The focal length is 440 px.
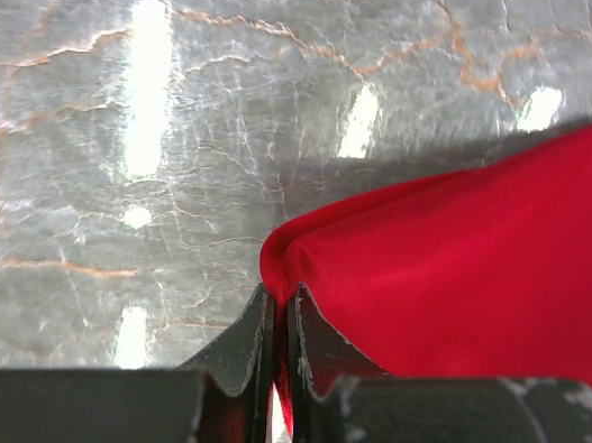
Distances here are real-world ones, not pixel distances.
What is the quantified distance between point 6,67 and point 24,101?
0.040 feet

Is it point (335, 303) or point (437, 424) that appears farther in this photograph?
point (335, 303)

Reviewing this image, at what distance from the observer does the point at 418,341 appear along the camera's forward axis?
0.692 ft

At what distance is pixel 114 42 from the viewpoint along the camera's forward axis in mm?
156

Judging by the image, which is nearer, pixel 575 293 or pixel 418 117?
pixel 418 117

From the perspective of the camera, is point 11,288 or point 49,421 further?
point 11,288

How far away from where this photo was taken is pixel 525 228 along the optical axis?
19.6 cm

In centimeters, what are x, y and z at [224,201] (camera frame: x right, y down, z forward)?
(-3.0, -0.8, 18.7)

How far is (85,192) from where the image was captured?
7.10 inches

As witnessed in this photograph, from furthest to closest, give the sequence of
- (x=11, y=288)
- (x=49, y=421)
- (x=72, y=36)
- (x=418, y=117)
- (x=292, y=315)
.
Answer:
(x=11, y=288), (x=418, y=117), (x=72, y=36), (x=292, y=315), (x=49, y=421)

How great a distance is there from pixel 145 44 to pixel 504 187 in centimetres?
15.3

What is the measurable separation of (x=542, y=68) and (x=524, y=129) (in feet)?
0.077

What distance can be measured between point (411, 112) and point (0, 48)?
15.3cm

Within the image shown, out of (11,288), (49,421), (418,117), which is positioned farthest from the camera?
(11,288)

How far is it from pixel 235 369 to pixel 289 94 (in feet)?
0.390

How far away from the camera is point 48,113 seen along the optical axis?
6.51 inches

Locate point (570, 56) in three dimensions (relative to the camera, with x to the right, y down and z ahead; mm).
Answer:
(105, -63, 171)

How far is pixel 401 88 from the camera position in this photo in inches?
6.76

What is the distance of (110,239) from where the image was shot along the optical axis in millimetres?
191

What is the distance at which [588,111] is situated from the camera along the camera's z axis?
0.181m

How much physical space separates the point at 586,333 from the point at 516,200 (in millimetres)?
89

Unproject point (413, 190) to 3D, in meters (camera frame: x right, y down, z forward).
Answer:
(0.050, -0.013, 0.190)

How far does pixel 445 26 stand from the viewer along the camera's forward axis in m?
0.163
